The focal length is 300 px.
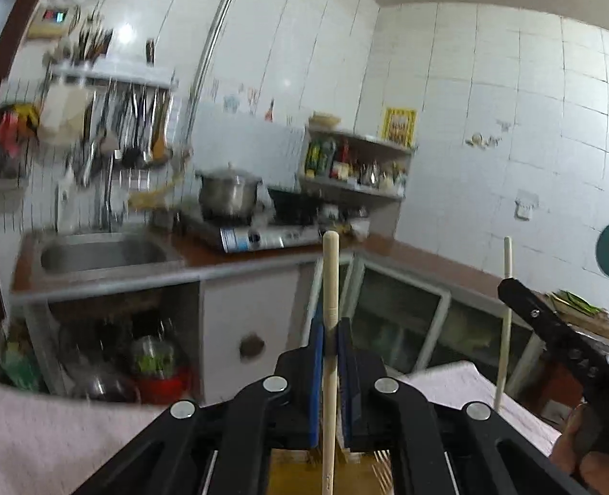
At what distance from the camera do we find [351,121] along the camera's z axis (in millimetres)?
2118

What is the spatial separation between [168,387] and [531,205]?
207.1cm

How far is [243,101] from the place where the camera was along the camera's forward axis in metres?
1.411

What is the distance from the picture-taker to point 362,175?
6.022 feet

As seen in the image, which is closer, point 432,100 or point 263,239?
point 263,239

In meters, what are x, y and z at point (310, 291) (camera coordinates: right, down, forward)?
(0.028, 0.204, 1.369)

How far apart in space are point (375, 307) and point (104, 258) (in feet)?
4.277

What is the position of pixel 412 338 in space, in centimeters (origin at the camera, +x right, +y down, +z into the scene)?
(55.0, 46.5, 139.7)

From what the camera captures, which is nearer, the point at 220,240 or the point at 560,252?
the point at 220,240

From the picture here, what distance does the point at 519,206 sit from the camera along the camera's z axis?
143.0 cm

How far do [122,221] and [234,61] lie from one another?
950 mm

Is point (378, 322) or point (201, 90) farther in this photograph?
point (378, 322)

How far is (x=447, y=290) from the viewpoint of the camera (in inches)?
48.69

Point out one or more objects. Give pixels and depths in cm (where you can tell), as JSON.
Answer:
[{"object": "yellow container", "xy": [292, 487], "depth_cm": 20.4}, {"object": "pink cloth", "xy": [42, 453]}, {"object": "pale wooden chopstick", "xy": [330, 381], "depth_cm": 11.0}, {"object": "sink", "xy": [100, 252], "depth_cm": 85.5}]

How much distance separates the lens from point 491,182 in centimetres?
153.5

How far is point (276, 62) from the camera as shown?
4.784 ft

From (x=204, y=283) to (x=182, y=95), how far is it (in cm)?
88.1

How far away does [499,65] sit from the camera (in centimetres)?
136.8
